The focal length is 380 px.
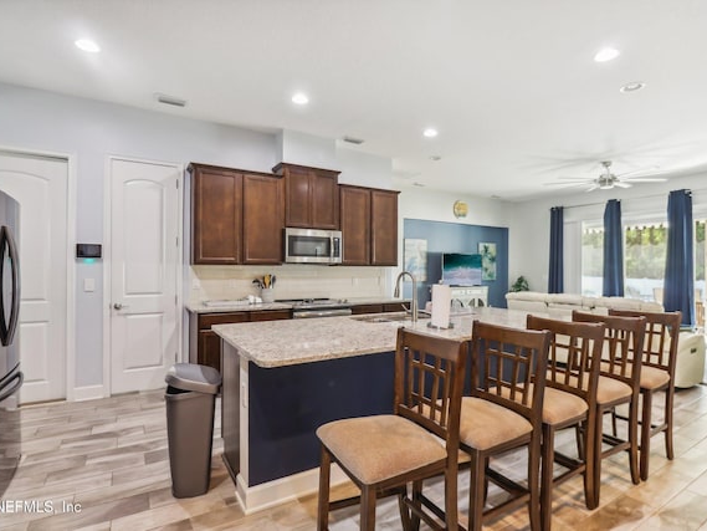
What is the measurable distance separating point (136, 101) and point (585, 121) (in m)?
4.61

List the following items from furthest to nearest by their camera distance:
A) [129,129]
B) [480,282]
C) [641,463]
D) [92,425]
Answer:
1. [480,282]
2. [129,129]
3. [92,425]
4. [641,463]

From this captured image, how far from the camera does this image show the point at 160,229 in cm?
396

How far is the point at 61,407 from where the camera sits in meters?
3.41

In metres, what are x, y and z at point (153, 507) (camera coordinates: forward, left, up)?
(2.04, 1.09, -1.32)

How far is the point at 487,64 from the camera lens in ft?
9.80

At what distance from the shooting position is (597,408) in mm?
2056

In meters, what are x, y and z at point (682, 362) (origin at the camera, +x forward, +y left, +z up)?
(4.08, -3.42, -1.01)

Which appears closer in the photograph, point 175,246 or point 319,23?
point 319,23

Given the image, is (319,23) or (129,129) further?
(129,129)

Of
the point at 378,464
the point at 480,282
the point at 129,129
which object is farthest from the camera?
the point at 480,282

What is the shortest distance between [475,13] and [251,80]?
183 cm

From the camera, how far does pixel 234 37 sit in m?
2.63

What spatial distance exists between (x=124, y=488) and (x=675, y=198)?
826 centimetres

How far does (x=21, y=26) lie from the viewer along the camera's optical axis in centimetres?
249

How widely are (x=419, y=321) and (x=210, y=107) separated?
2939mm

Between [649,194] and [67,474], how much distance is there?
8.77 metres

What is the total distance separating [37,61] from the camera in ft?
9.59

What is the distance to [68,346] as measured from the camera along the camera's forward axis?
354cm

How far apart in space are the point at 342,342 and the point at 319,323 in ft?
2.22

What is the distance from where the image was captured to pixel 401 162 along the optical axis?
5.78m

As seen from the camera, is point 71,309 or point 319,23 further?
point 71,309

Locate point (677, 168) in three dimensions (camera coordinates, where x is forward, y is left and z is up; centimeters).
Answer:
(599, -495, 148)
